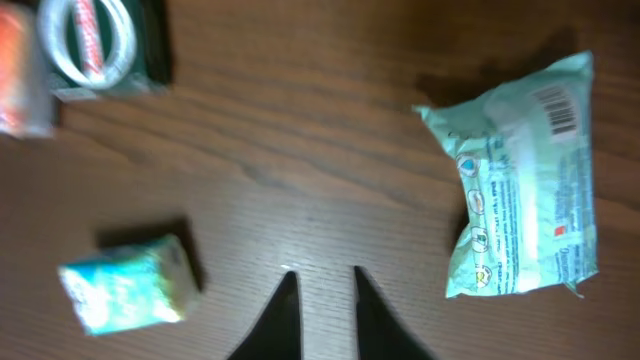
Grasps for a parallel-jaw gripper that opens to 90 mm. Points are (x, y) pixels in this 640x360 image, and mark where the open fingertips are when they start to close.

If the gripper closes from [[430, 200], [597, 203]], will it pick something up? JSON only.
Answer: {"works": true}

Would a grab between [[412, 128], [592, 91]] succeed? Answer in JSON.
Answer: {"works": true}

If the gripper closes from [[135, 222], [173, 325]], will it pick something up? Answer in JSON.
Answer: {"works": true}

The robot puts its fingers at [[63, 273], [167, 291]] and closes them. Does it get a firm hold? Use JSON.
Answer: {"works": false, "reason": "finger_hits_object"}

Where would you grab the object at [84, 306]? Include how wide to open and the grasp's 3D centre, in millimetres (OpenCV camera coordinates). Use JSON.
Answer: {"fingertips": [[115, 223], [189, 324]], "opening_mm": 86, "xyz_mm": [-112, 66, 221]}

